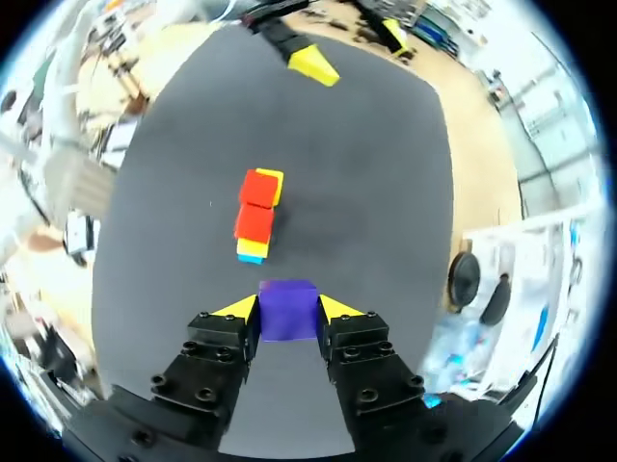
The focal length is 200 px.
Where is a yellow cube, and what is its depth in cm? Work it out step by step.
Position in the image: (247, 247)
Endpoints: (238, 246), (267, 250)
Apparent size = √((267 − 238)² + (250 − 246)²) = 29 px
Actual size ≈ 3.0 cm
Depth = focal length × actual size ÷ apparent size = 200 × 3.0 ÷ 29 = 20.7 cm
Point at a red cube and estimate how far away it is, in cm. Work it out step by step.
Position in the image: (257, 192)
Endpoints: (242, 185), (275, 193)
Apparent size = √((275 − 242)² + (193 − 185)²) = 34 px
Actual size ≈ 3.0 cm
Depth = focal length × actual size ÷ apparent size = 200 × 3.0 ÷ 34 = 17.6 cm
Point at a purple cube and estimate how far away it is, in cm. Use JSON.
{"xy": [287, 302], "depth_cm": 9.2}
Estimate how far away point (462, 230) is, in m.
1.185
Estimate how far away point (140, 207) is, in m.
0.268
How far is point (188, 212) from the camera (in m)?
0.279
